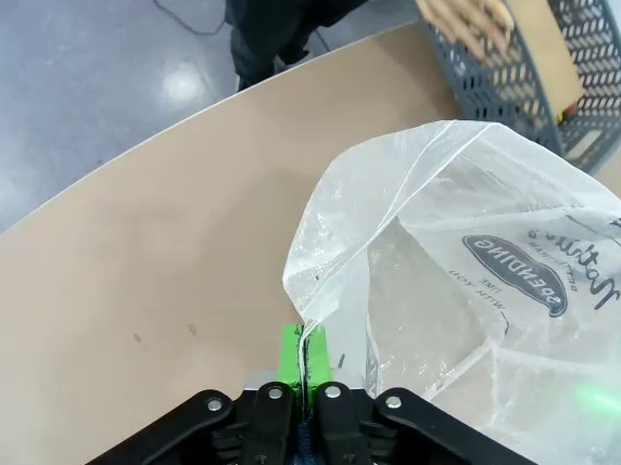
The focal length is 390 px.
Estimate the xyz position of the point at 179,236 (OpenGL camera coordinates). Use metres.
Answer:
(-0.132, -0.004, -0.382)

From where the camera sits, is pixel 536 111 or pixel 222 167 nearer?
pixel 536 111

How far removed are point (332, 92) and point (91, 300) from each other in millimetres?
340

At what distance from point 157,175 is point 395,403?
1.140 feet

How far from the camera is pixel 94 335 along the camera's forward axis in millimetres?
362

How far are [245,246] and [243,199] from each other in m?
0.047

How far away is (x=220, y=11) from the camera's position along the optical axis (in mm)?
1331

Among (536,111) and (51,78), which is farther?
(51,78)

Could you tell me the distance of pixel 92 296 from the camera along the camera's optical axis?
0.362 m

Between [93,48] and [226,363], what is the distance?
140.5cm

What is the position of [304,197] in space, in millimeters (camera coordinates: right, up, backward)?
(-6, 36, -406)

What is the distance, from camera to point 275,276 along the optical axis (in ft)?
1.310

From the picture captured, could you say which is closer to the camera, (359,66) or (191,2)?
(359,66)

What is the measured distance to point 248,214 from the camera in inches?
15.55

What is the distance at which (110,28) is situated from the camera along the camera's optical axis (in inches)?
49.06

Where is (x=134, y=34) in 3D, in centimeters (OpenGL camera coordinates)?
(-67.2, 75.7, -126.6)

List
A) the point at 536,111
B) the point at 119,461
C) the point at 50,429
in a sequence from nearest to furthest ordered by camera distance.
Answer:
the point at 119,461 → the point at 536,111 → the point at 50,429

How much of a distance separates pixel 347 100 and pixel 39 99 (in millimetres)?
1371

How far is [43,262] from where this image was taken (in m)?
0.352

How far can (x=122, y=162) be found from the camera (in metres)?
0.370

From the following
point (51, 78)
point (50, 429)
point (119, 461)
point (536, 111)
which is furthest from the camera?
point (51, 78)

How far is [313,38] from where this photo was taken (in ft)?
4.553

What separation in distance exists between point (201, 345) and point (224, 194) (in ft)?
0.513
